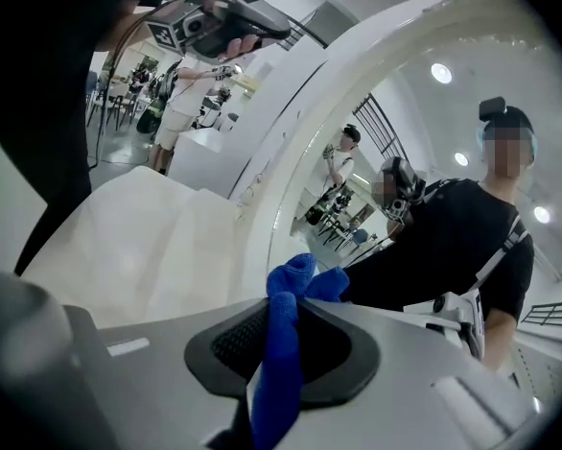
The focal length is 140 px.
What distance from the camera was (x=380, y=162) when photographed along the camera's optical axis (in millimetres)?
3708

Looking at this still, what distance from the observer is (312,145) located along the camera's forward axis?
0.241m

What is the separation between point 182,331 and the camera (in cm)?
4.8

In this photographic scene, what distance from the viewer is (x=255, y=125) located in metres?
0.968

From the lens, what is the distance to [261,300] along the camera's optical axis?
0.323ft

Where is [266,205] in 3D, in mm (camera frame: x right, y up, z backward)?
(-23, 29, -220)

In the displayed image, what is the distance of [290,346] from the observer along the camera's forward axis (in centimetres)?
7.6

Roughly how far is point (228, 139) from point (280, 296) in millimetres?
1213

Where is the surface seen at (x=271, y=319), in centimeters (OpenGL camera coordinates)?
(-0.6, -6.5, -8.9)

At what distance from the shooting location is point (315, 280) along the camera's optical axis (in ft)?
0.377

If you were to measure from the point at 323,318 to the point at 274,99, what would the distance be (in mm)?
1288

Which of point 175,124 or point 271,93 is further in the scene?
point 175,124

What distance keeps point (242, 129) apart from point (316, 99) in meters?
0.964

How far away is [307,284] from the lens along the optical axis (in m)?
0.110

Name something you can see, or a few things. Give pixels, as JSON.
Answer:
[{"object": "glass", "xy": [437, 216]}, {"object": "cloth", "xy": [282, 360]}]

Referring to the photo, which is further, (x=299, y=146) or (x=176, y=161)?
(x=176, y=161)

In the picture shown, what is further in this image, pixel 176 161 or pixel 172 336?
pixel 176 161

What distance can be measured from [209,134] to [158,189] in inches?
51.91
